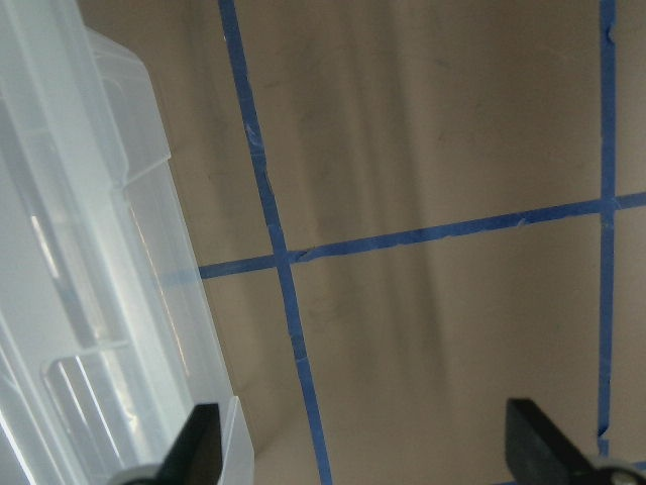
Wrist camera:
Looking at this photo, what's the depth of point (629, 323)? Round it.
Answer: 36 cm.
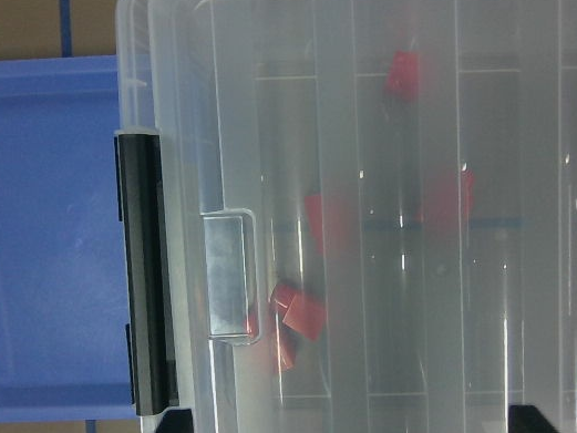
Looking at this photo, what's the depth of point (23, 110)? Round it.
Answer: 49 cm.
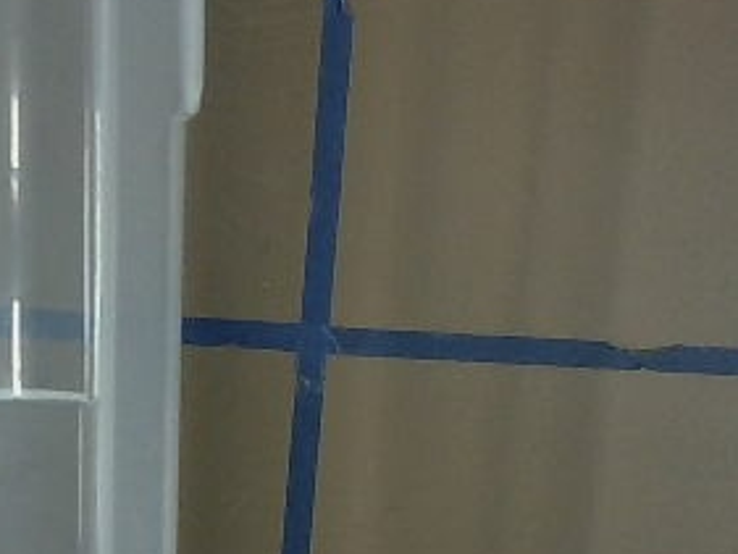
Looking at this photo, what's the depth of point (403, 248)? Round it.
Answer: 41 cm.
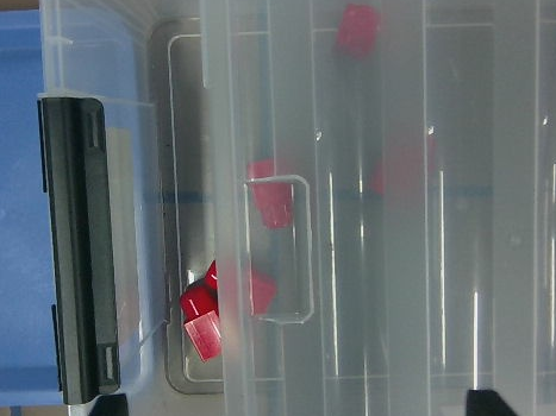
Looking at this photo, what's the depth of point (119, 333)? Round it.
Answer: 34 cm.
